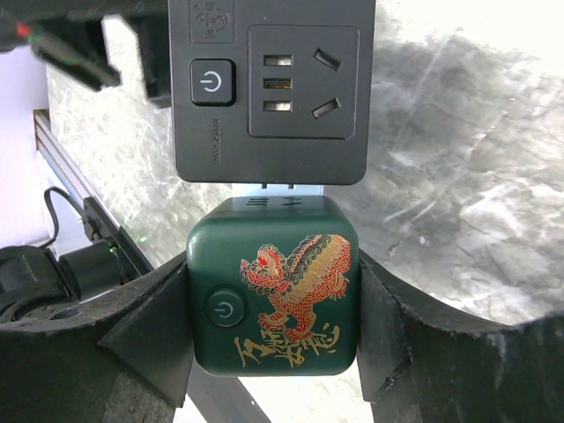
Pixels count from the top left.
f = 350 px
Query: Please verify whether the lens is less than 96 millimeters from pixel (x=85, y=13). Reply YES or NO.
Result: NO
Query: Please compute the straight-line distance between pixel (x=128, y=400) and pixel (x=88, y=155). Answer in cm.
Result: Just about 45 centimeters.
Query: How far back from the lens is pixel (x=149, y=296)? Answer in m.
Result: That's 0.09 meters.
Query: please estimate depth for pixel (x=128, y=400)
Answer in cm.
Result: About 8 centimeters.
